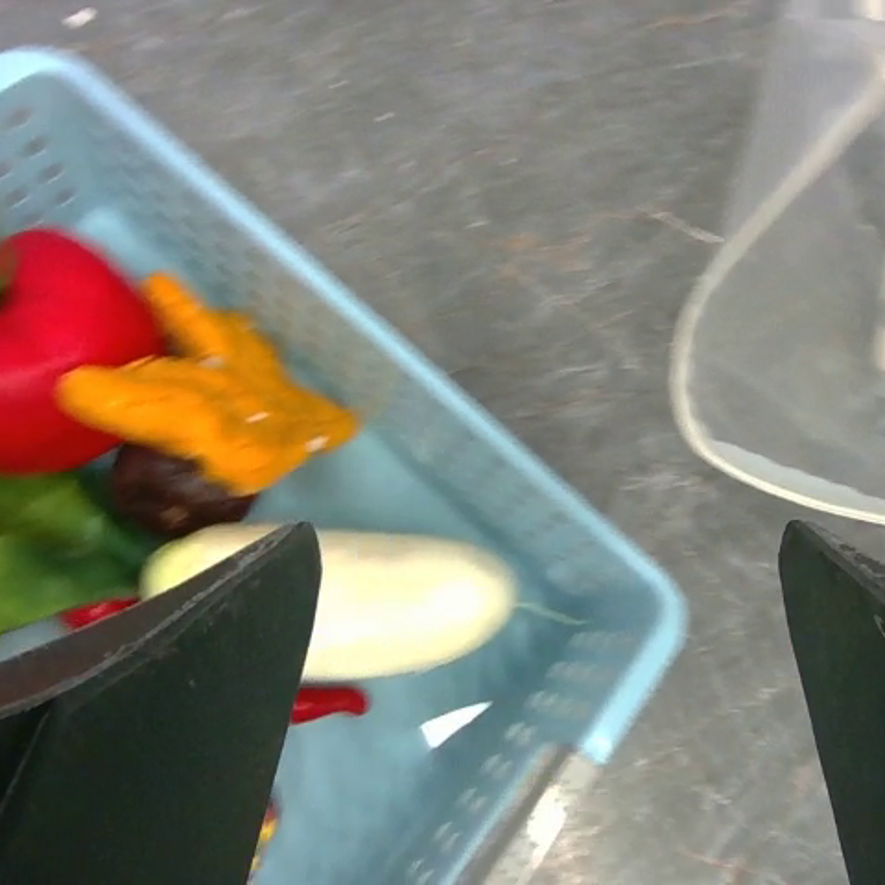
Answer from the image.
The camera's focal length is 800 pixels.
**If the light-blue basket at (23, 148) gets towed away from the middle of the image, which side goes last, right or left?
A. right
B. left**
A.

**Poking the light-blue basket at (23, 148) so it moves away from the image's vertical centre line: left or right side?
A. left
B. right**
B.

